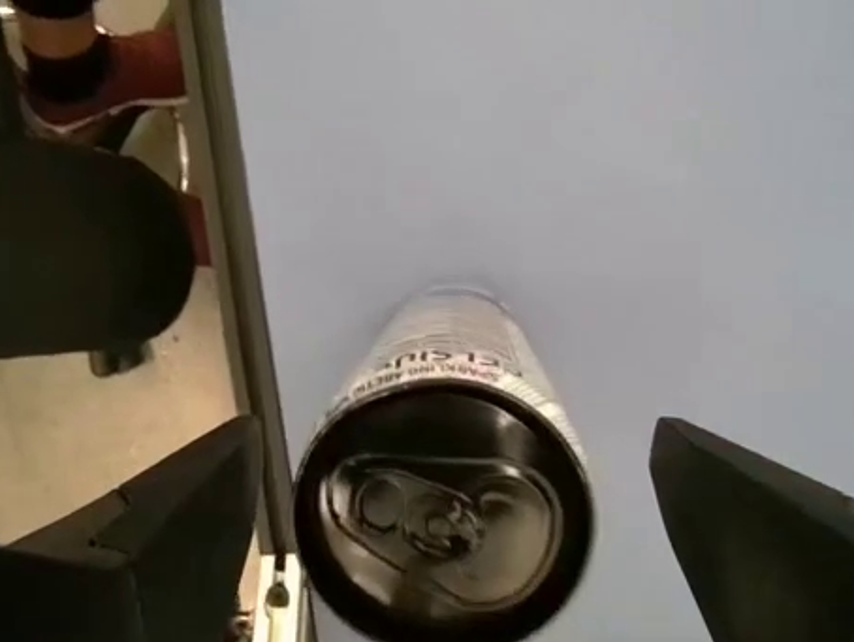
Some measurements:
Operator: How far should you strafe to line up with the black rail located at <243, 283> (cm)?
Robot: Something like 7.5 centimeters left.
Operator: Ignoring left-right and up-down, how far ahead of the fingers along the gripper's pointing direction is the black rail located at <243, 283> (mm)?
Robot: Around 132 millimeters to go.
